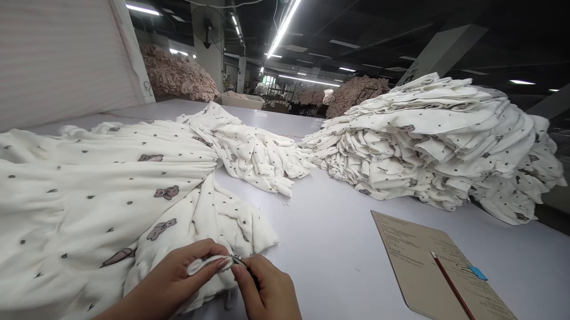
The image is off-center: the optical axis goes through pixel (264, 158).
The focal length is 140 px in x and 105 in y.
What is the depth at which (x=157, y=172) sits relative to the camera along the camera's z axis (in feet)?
1.065

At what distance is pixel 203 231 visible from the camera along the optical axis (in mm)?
255

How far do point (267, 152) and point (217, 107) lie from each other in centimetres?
38.6

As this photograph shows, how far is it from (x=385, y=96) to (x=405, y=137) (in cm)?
26.9

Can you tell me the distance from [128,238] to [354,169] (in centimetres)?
76.2

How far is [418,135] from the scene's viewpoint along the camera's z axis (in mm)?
477

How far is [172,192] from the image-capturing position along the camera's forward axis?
0.333 m

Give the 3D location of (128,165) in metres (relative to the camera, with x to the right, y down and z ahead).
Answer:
(-0.294, 0.021, 0.302)

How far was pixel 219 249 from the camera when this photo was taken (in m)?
0.195

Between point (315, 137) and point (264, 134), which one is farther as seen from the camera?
point (315, 137)

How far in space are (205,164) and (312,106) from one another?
247.43 inches

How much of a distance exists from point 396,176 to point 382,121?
0.292m

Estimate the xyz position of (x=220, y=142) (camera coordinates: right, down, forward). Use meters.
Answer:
(-0.180, -0.087, 0.585)

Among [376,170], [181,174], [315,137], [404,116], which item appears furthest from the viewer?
[315,137]

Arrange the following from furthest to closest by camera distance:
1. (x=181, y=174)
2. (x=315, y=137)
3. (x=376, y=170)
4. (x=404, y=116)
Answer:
1. (x=315, y=137)
2. (x=376, y=170)
3. (x=404, y=116)
4. (x=181, y=174)

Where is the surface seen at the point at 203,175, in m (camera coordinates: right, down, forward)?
(-0.194, 0.075, 0.449)

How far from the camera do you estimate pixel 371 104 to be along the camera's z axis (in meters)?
0.610

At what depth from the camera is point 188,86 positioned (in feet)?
8.441

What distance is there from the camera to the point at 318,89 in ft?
17.435

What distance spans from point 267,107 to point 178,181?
615.7 cm

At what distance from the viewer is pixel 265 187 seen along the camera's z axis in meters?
0.530

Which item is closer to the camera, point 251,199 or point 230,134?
point 251,199

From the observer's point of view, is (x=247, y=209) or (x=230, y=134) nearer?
(x=247, y=209)
